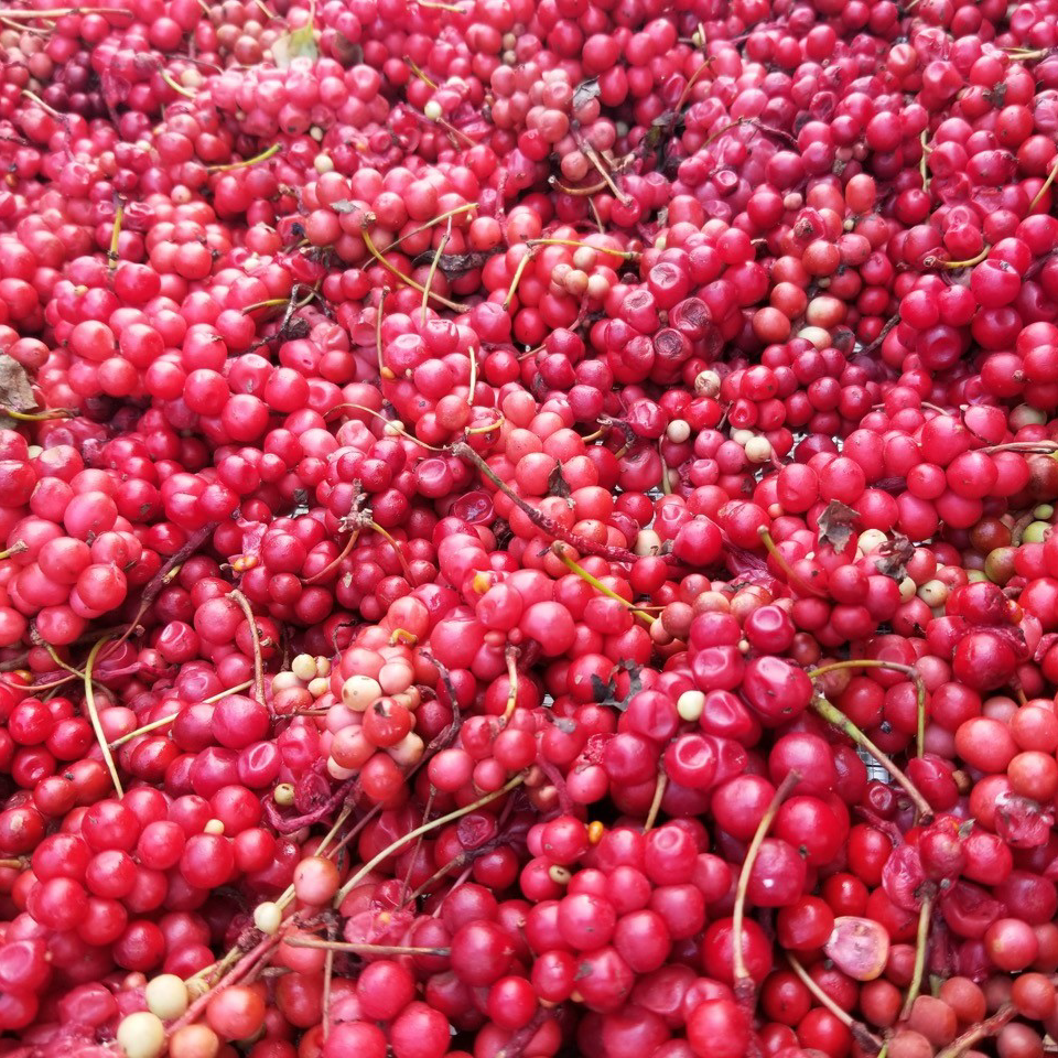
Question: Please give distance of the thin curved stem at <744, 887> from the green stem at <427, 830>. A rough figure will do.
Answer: 4 cm

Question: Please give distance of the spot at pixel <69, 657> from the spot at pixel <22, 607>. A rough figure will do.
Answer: 1 cm

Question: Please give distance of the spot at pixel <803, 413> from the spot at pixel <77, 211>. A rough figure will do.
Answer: 15 cm

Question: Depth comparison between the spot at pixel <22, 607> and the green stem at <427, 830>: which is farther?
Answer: the spot at pixel <22, 607>

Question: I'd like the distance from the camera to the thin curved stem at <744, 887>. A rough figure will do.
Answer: 12 cm

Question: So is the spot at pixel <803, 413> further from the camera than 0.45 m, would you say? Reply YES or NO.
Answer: NO

